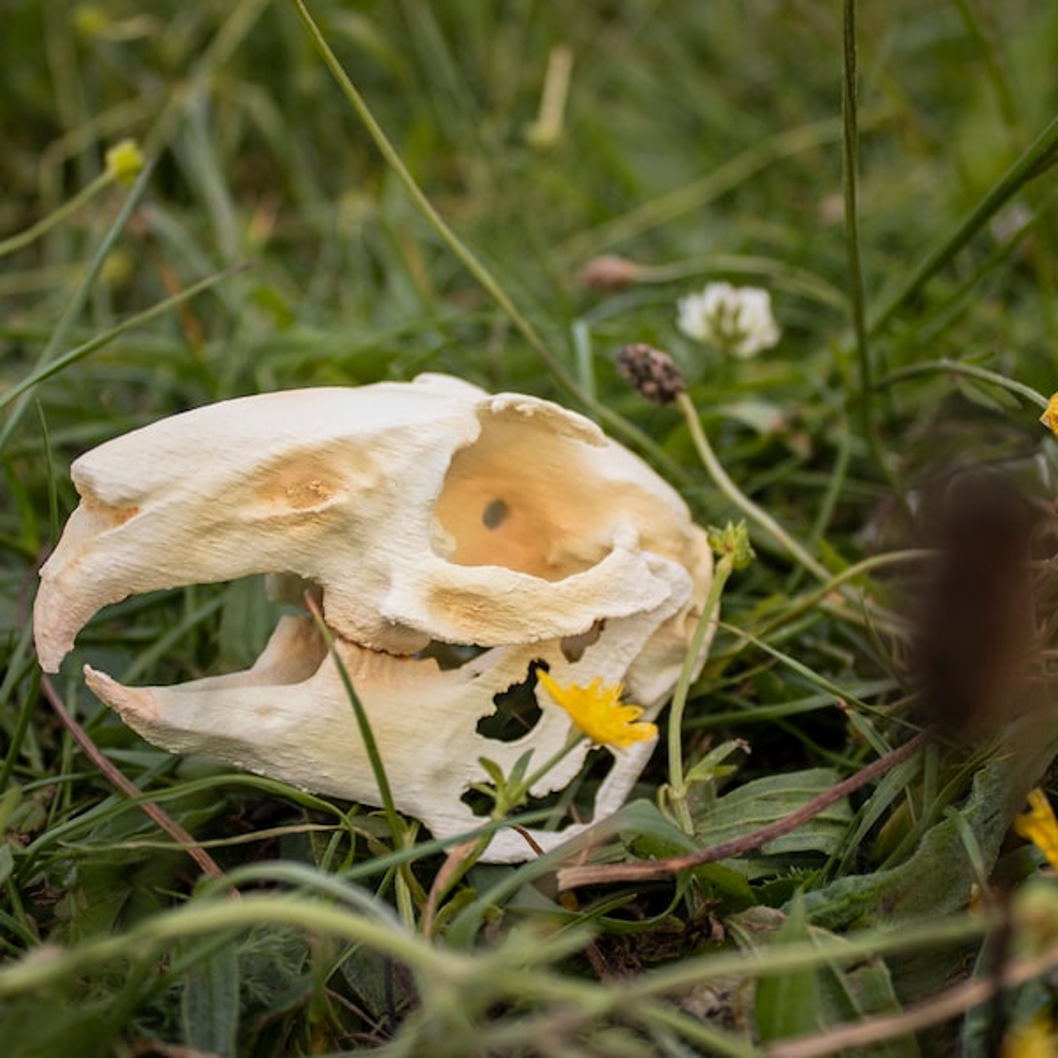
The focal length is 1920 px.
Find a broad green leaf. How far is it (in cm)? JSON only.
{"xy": [789, 990], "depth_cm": 20.9}
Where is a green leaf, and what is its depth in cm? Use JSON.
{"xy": [780, 806], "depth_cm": 25.1}
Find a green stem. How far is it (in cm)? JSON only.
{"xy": [683, 699], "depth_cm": 24.6}
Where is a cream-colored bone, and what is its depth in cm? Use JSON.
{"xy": [388, 582], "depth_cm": 23.3}
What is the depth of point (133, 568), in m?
0.227
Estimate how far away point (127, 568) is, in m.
0.227
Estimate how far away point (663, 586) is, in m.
0.247
